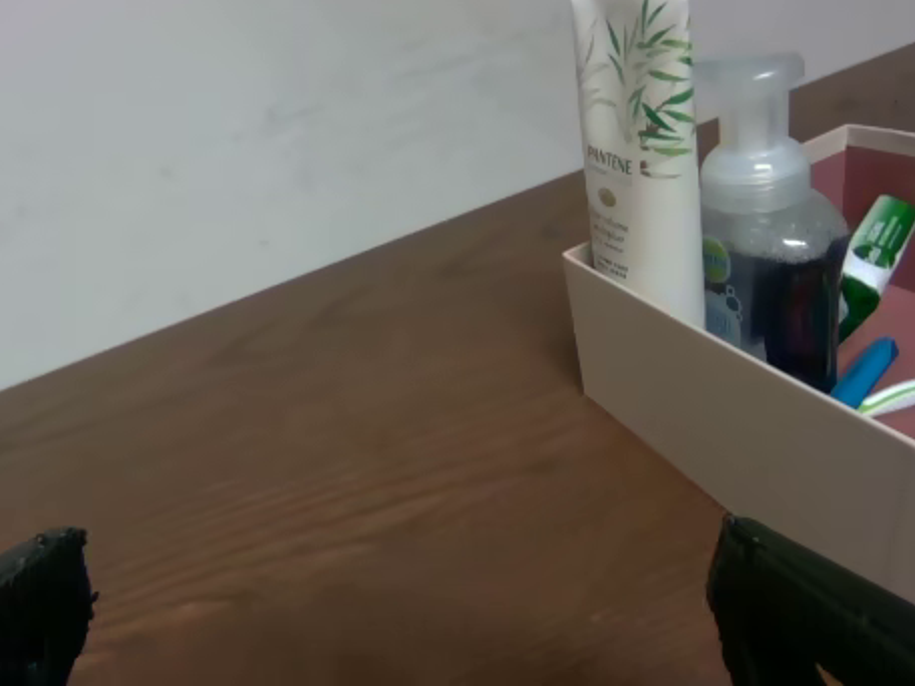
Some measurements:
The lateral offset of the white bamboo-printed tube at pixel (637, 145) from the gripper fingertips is 9.9 cm right.
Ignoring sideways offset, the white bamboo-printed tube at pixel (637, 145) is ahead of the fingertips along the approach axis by 18.9 cm.
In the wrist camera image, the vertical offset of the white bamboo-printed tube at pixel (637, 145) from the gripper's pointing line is 2.4 cm up.
